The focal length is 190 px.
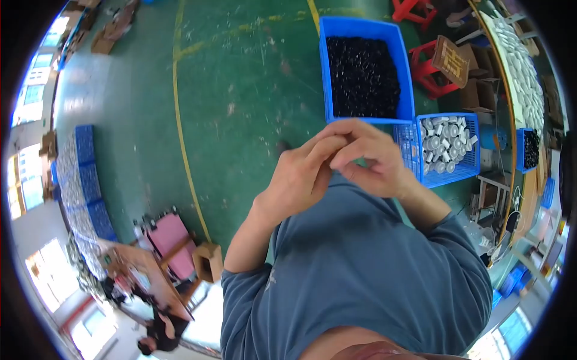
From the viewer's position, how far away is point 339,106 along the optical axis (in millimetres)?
1182

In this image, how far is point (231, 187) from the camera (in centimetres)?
160.1

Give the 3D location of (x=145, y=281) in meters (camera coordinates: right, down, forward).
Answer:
(-1.282, 0.904, 1.039)

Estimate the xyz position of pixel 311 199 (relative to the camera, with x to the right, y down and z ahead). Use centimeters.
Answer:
(2.5, 2.8, 24.3)

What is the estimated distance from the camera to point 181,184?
1.68 metres

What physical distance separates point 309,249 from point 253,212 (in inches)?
4.33

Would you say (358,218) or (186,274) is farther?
(186,274)

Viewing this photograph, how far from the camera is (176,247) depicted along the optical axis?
1.47m

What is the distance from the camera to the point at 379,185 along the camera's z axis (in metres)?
0.21

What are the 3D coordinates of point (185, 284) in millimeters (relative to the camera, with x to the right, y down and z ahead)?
(-1301, 1310, 1712)

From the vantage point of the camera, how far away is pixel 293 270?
25.5 centimetres

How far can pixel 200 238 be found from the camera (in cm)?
178.1

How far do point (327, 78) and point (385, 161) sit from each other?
942mm

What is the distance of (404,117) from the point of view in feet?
3.30

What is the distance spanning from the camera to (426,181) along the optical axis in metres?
1.04

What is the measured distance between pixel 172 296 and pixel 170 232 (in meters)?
0.90

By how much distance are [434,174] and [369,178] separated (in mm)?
1398

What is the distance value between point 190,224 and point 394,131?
7.150 ft

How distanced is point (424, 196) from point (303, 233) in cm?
23.2
